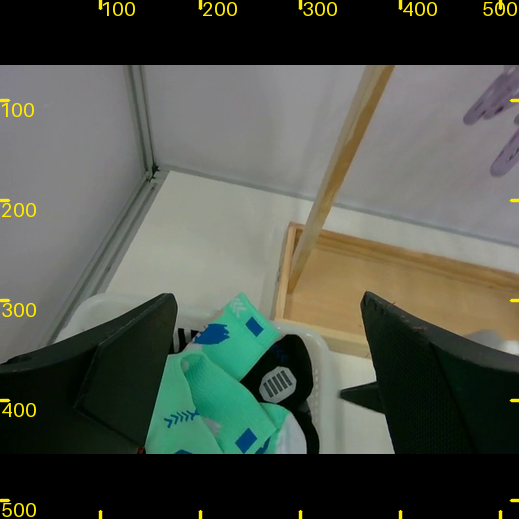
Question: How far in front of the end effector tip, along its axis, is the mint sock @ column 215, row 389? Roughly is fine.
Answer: 0.05 metres

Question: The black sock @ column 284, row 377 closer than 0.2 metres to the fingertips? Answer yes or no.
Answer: no

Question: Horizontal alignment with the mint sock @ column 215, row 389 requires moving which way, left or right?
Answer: left

